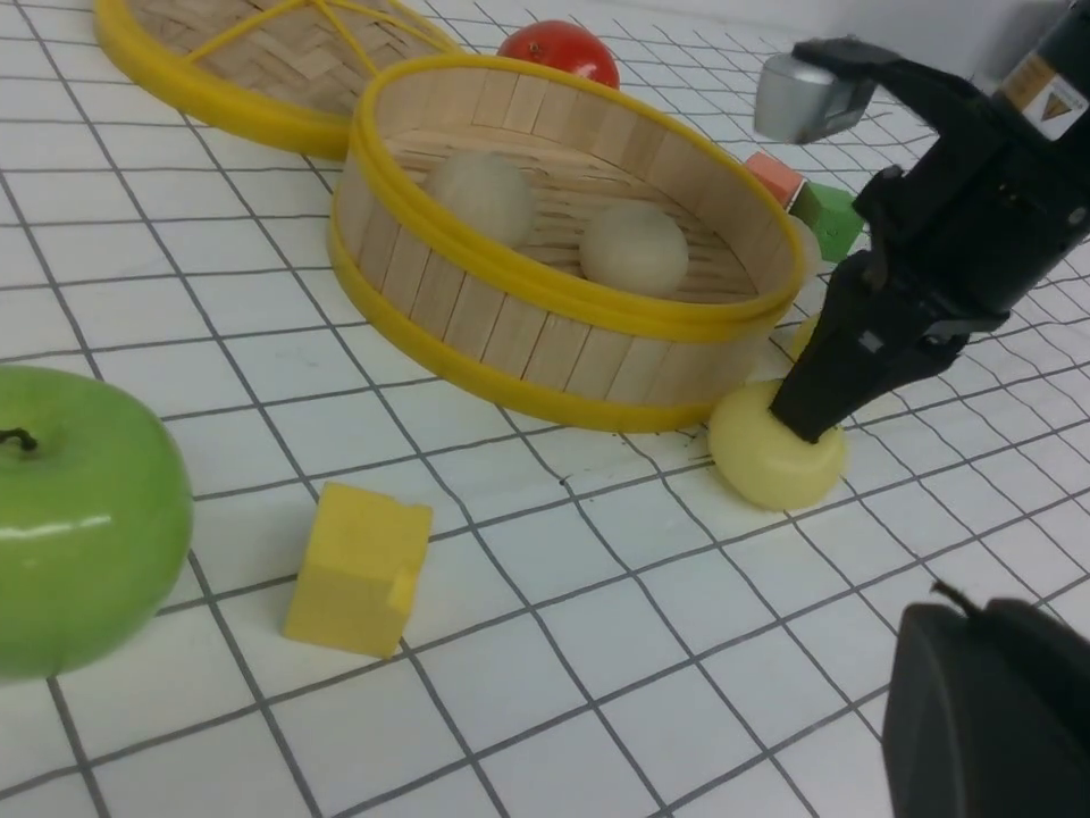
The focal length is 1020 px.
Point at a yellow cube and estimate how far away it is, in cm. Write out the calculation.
Position in the image: (351, 606)
Edges: (339, 649), (379, 494)
Apparent span = √((379 - 339)² + (649 - 494)²) = 160 px
Physical span ≈ 4.8 cm
Depth = focal length · physical span / apparent span = 1020 · 4.8 / 160 = 30.6 cm
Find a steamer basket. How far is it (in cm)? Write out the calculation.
Position in the image: (593, 356)
Edges: (351, 145), (761, 350)
Apparent span = √((761 - 351)² + (350 - 145)²) = 458 px
Physical span ≈ 19.7 cm
Depth = focal length · physical span / apparent span = 1020 · 19.7 / 458 = 43.9 cm
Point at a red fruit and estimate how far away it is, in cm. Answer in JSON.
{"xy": [552, 43], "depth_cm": 56.2}
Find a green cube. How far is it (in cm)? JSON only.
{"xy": [820, 206], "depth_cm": 62.3}
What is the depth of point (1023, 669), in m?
0.099
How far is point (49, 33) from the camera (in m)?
0.522
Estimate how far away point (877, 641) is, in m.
0.398
